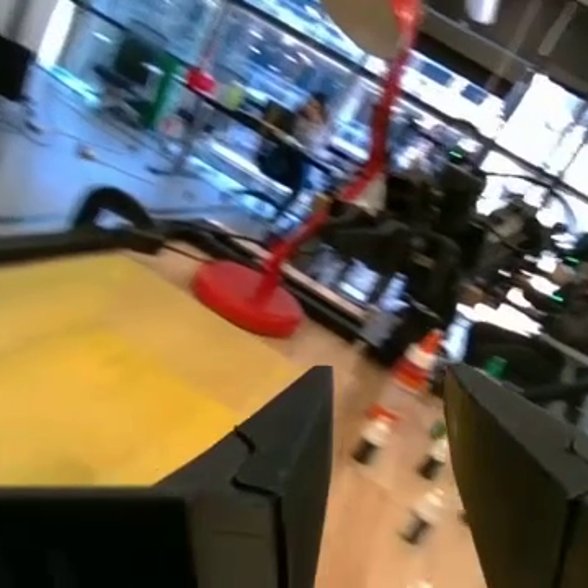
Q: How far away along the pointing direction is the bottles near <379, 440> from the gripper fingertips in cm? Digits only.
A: 32
